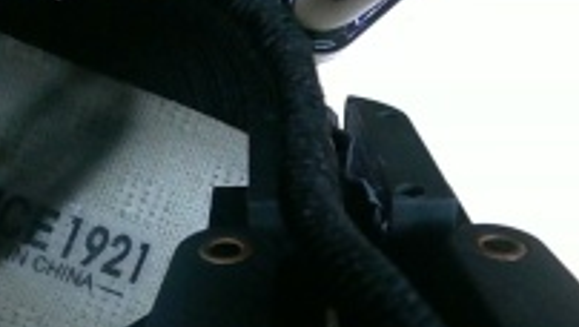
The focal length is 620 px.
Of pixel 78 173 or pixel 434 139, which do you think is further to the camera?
pixel 434 139

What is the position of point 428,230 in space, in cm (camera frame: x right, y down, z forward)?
(1.9, 0.9, 8.6)

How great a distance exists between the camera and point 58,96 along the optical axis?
13.2 cm

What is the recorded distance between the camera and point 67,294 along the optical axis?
0.431 feet

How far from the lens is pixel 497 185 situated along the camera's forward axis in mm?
171

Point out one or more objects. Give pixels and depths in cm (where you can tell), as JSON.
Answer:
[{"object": "insole label", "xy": [27, 236], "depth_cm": 12.9}, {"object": "padded collar", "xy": [245, 35]}]

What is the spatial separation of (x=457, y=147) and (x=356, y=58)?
0.037 metres

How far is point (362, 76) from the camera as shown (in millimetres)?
162

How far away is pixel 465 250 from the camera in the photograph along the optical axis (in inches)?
3.09

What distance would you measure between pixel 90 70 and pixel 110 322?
0.055 metres

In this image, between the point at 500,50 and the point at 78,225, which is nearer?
the point at 78,225

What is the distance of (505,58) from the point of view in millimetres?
173

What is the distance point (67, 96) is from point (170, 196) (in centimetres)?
3.1

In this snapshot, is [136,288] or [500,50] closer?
[136,288]

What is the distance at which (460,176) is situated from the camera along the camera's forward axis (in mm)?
169

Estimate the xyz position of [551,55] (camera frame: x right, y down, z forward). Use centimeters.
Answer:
(7.4, -3.0, 17.7)

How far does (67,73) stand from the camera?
0.436 feet

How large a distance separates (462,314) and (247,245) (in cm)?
2.7
